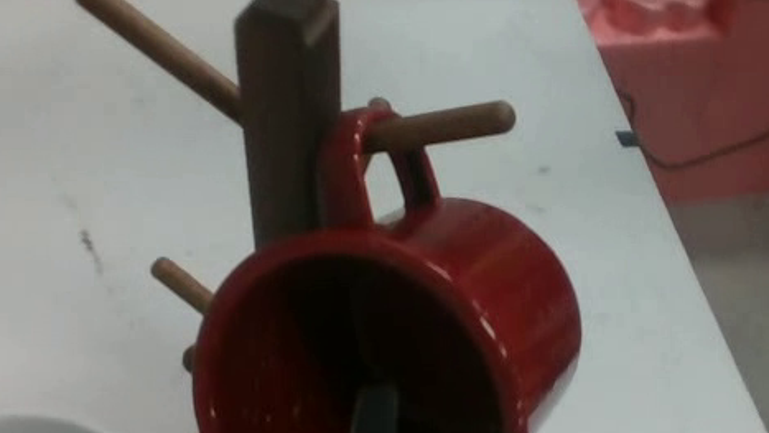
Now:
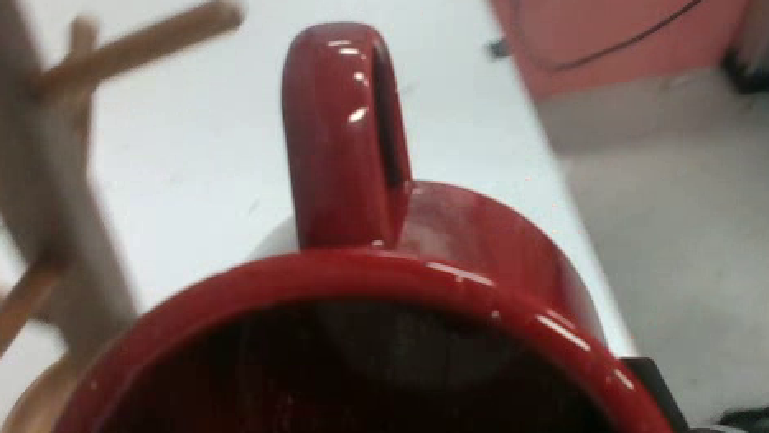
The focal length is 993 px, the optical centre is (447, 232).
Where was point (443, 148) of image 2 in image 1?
[578, 223]
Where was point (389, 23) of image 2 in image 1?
[529, 112]
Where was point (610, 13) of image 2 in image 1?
[710, 129]
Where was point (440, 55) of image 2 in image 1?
[576, 141]
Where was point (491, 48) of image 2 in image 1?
[619, 138]
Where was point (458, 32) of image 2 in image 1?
[592, 122]
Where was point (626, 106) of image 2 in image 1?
[721, 219]
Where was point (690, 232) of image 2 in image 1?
out of view
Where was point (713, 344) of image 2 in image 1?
out of view
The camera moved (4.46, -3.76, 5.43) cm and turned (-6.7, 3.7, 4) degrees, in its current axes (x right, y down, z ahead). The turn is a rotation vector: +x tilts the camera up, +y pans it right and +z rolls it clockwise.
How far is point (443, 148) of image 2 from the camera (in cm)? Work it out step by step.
Same point in image 1: (578, 223)
Lens distortion: small
With the camera's turn undone = (578, 223) rotated by (6.7, -3.7, -4) degrees = (509, 100)
Parallax in x = 509 - 443 = 66 px
Pixels from centre = 509 - 447 = 62 px
Depth = (focal length * move right - pixels from centre * move ahead) / parallax = (993 * 4.46 - 62 * 5.43) / 66 = (4428.78 - 336.66) / 66 = 4092.12 / 66 = 62.0 cm
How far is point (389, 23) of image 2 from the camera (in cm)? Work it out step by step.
Same point in image 1: (529, 112)
Lens distortion: small
With the camera's turn undone = (529, 112) rotated by (6.7, -3.7, -4) degrees = (453, -11)
Parallax in x = 453 - 389 = 64 px
Pixels from centre = 453 - 447 = 6 px
Depth = (focal length * move right - pixels from centre * move ahead) / parallax = (993 * 4.46 - 6 * 5.43) / 64 = (4428.78 - 32.58) / 64 = 4396.2 / 64 = 68.7 cm
